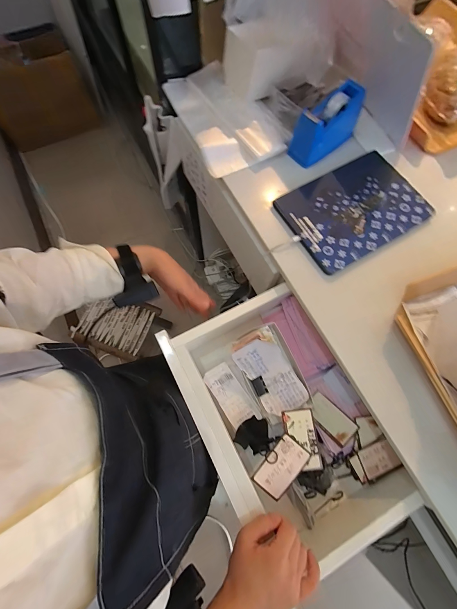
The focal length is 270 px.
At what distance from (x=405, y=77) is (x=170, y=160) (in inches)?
21.27

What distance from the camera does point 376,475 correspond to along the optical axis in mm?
454

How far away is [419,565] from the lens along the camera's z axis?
80.8 cm

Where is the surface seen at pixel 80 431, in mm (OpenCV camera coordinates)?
(-112, 96, 204)

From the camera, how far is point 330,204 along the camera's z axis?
484 mm

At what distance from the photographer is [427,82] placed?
55.6 centimetres

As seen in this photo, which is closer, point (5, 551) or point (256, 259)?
point (5, 551)

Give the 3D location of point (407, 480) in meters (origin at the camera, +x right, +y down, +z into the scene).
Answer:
(0.277, 0.272, 0.417)

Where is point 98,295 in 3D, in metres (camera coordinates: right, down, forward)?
(-0.196, -0.013, 0.406)

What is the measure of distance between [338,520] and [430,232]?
51.1 cm

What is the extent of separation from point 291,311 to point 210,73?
0.535 metres

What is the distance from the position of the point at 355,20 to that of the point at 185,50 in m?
0.341

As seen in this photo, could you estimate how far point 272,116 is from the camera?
1.800ft

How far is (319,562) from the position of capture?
0.359 meters

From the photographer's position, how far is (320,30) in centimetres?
50.7

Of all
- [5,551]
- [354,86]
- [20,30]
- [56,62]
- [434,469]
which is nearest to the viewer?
[5,551]

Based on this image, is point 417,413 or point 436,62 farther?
point 436,62

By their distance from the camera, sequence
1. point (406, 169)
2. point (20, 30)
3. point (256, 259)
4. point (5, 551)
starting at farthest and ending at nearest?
point (20, 30)
point (256, 259)
point (406, 169)
point (5, 551)

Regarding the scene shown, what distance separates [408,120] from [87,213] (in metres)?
1.811

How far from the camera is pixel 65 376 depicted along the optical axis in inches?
8.71

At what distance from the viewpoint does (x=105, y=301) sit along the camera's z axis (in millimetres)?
1082

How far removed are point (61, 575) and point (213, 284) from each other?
1172 mm

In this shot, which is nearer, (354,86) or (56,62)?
(354,86)
